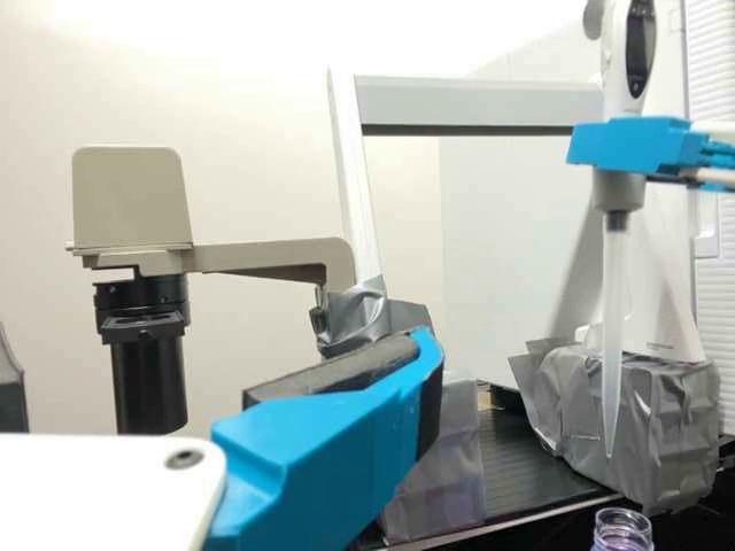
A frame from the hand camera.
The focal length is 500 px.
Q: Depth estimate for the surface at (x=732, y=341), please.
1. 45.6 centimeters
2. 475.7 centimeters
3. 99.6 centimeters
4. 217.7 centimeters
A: 1
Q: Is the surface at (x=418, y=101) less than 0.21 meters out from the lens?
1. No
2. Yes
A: 1
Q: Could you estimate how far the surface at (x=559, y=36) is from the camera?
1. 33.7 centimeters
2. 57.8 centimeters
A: 2
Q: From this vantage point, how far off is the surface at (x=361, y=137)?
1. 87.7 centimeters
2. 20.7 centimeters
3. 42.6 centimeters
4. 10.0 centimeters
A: 3
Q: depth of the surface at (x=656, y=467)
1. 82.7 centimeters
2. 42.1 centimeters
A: 2
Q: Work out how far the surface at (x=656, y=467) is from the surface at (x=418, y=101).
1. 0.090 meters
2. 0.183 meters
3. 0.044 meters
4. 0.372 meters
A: 4
